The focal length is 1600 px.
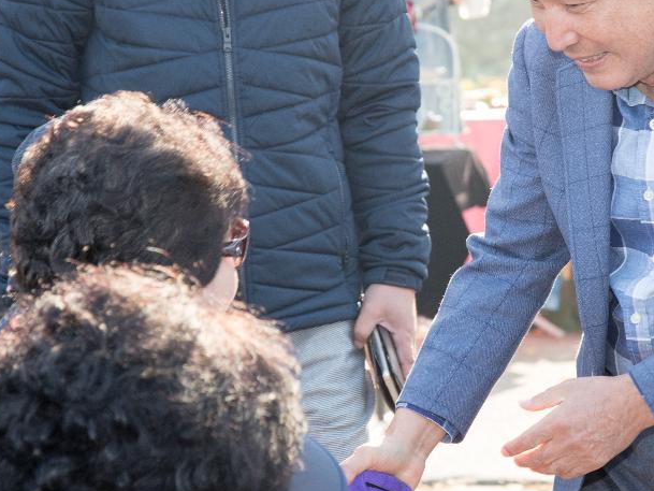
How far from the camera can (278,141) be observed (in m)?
3.02

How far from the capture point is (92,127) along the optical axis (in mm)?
2124

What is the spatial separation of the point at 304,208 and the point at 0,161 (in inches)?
23.3

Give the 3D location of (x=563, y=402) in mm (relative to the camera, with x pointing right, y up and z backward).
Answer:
(337, -223, -2274)

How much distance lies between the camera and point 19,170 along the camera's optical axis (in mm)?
2146

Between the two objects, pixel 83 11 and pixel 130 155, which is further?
pixel 83 11

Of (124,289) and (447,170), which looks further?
(447,170)

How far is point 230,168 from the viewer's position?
87.1 inches

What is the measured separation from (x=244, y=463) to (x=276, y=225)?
154cm

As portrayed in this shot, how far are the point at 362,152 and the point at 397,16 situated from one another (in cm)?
29

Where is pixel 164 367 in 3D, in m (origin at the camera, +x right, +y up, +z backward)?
(-0.15, -0.11, -1.45)

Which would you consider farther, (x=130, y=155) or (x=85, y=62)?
(x=85, y=62)

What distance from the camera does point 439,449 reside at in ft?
21.0

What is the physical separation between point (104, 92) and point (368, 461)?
985 millimetres

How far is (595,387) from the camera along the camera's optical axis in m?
2.25

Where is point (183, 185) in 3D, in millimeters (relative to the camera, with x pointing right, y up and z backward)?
(-189, 79, -2103)

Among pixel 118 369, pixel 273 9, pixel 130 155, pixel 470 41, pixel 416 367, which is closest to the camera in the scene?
pixel 118 369

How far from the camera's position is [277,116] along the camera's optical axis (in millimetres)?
3023

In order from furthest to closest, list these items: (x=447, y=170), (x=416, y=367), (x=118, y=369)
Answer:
(x=447, y=170) → (x=416, y=367) → (x=118, y=369)

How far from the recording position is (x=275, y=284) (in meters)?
3.03

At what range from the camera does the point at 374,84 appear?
321 centimetres

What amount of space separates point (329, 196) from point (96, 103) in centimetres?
91

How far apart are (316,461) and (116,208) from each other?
46cm
